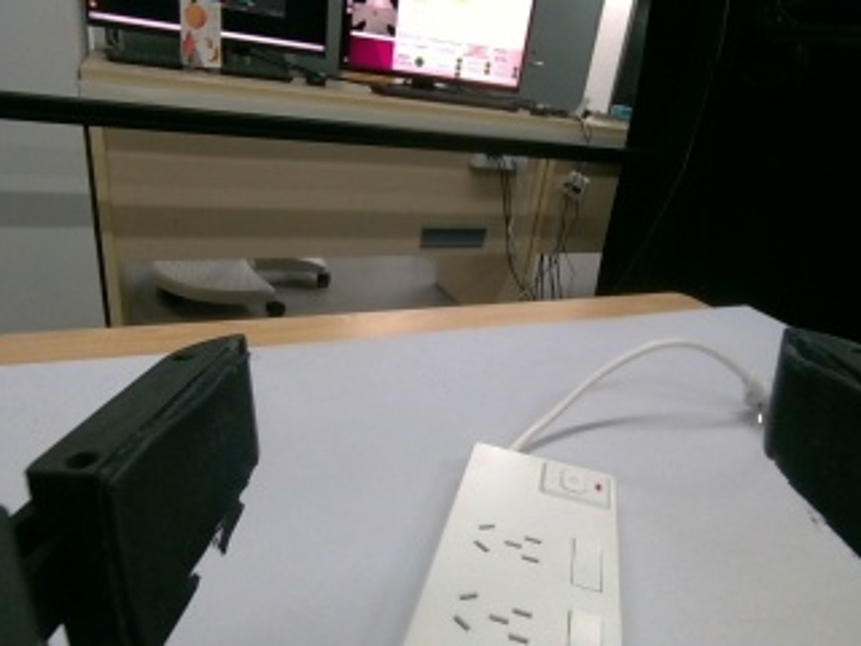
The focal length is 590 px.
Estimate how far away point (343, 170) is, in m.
1.492
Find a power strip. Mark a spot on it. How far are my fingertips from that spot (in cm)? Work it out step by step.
Where the fingertips would meet: at (499, 362), depth ≈ 11.4 cm
Power strip: at (526, 558), depth ≈ 27.1 cm
Ahead = object depth - fingertip depth = 27.1 - 11.4 = 15.7 cm
Right of the fingertips ≈ 2.6 cm
Down from the fingertips ≈ 10.2 cm
Total distance = sqrt(ahead^2 + right^2 + down^2) = sqrt(15.7^2 + 2.6^2 + 10.2^2) = 18.9 cm
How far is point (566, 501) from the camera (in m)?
0.311
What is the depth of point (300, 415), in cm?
39.4
